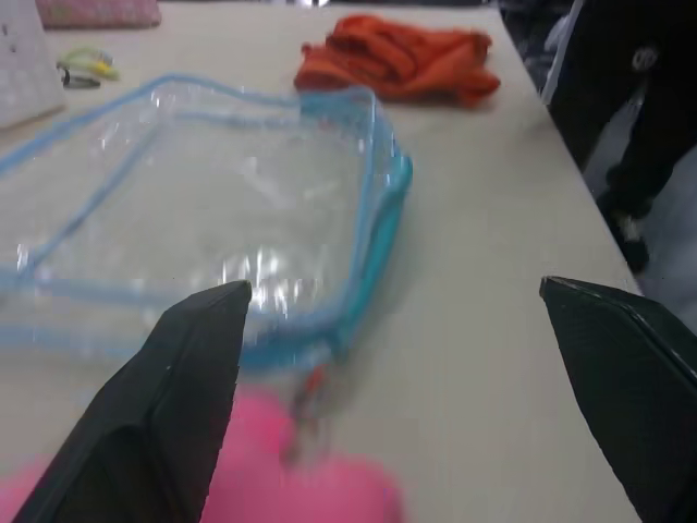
How far is point (260, 418) to point (36, 111) in mm? 348
How far is point (377, 84) from me, looking through this camera in mm? 364
From this vantage point, how far off is point (628, 61) in mm? 832
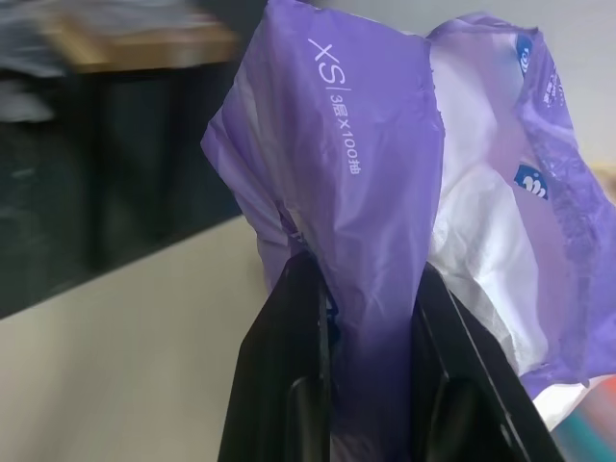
How far is point (479, 221) to point (571, 188) in mm? 57
How far is point (342, 102) from me, looking through this camera in mm? 73
From this vantage point, how far off is point (346, 290) in mm? 66
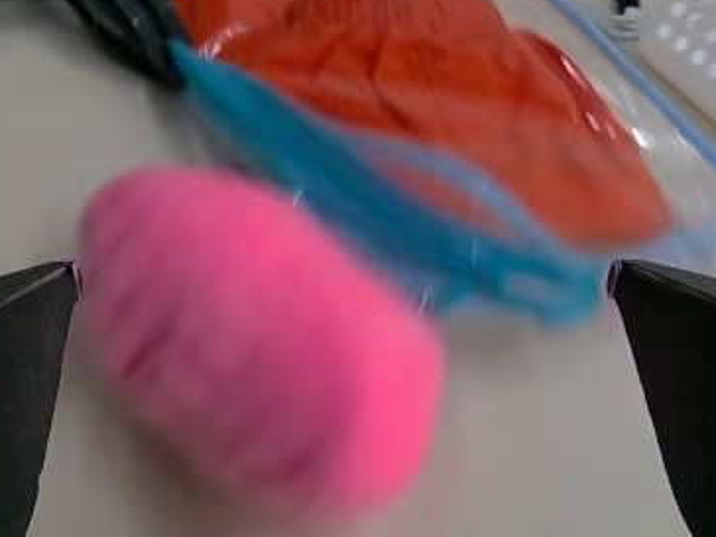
How far is point (48, 351) to point (258, 461) in mm? 91
How far is point (120, 38) from me, looking through this camera in mm? 294
From this vantage point, how far off is point (48, 351) in mm? 88
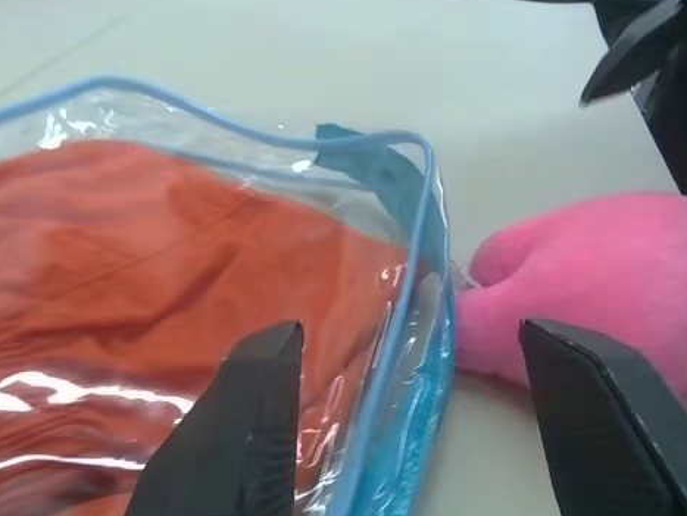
How far is point (237, 172) to point (46, 331) in mm? 122
How far is point (334, 457) from me, looking through this camera in mm? 154
From this vantage point, how far off is point (344, 221) in mm? 247
